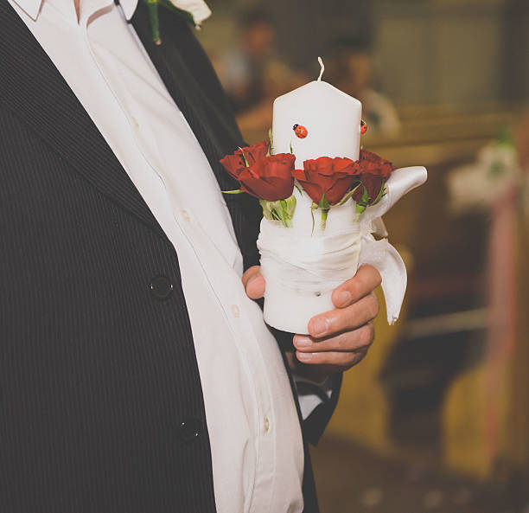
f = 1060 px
the white candle aperture needed (inches): 2.8
distance from the red rose at (x=327, y=178) to the white candle at (x=317, y=122) (inches): 2.1
the red rose at (x=327, y=178) width across (inches): 1.8
sensor-to-white candle distance (inches): 34.0
